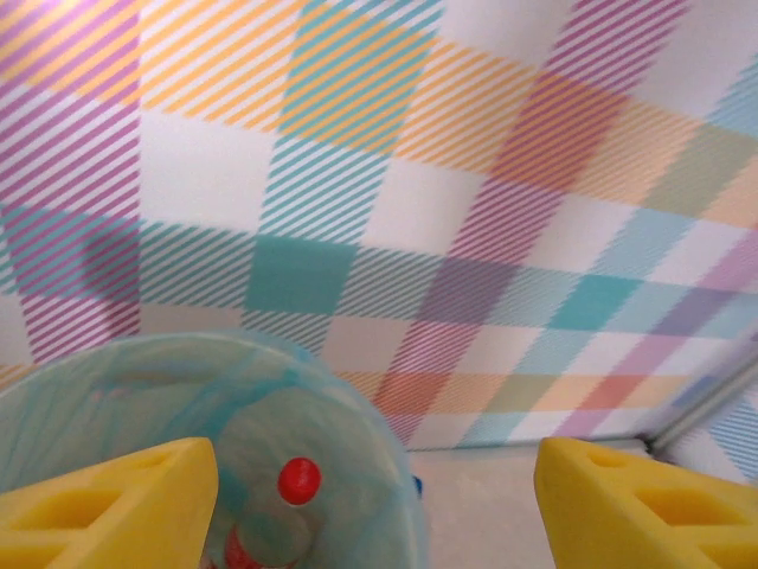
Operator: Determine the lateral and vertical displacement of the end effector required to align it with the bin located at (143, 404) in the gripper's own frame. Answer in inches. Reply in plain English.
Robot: To line the gripper up with the bin located at (143, 404) in its own frame, it should move 6.9 in left and 6.5 in down.
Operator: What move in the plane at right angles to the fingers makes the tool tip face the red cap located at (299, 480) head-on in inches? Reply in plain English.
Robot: The lateral and vertical move bringing the gripper in line with the red cap located at (299, 480) is 2.1 in left and 7.9 in down.
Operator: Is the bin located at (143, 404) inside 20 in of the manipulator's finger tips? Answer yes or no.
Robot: yes
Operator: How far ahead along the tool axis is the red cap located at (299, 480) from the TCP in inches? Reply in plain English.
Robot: In the gripper's forward direction, the gap from the tips to the red cap located at (299, 480) measures 6.7 in.
